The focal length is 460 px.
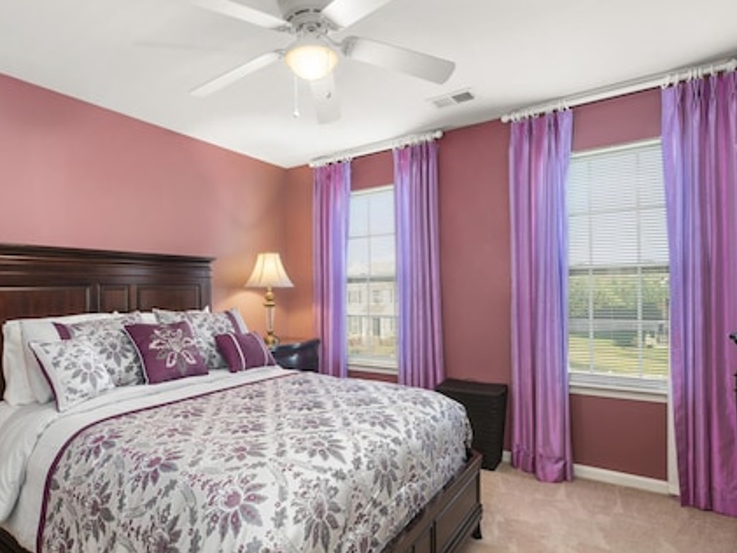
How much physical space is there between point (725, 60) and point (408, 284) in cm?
243

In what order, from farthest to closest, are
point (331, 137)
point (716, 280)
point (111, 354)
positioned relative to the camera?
point (331, 137) > point (716, 280) > point (111, 354)

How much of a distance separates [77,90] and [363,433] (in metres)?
2.86

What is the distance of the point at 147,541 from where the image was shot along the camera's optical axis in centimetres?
130

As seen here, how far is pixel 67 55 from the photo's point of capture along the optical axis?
250 cm

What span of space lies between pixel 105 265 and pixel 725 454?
13.5 ft

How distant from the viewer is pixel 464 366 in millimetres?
3950

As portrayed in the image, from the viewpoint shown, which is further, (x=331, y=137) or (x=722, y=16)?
(x=331, y=137)

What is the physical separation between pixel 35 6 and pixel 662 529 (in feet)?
13.9

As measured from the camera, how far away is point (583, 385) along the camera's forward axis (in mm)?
3480

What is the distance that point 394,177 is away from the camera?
4268 mm

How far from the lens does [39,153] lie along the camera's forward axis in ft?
9.14

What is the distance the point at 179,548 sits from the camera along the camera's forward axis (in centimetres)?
124

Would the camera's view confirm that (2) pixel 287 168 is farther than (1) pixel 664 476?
Yes

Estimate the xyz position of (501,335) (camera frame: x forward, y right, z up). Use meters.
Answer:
(3.80, 1.04, -0.49)

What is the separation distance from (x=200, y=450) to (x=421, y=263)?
2799 millimetres

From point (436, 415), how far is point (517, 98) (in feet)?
7.99

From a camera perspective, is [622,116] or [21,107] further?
[622,116]

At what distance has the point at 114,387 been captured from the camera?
2.29m

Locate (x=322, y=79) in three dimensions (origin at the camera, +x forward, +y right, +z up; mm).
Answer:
(2341, -244, 966)

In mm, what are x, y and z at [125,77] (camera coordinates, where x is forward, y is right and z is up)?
(2791, -1525, 1228)

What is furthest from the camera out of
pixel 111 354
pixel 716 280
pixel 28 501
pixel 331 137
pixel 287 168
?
pixel 287 168

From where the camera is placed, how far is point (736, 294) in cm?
294
